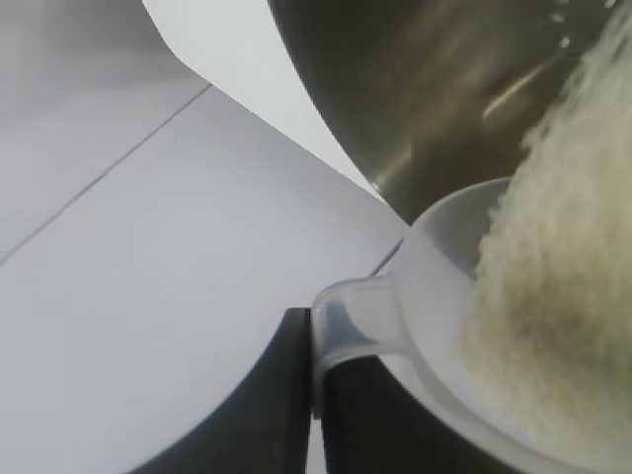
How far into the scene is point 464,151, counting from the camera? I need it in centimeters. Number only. 19.9
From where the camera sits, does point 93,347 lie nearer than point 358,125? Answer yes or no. no
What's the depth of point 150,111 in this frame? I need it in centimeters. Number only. 63.9
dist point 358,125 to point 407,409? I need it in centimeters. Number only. 13.9
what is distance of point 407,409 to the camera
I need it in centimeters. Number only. 7.6
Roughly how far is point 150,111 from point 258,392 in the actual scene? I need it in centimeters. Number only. 61.7
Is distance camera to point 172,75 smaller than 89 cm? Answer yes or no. yes
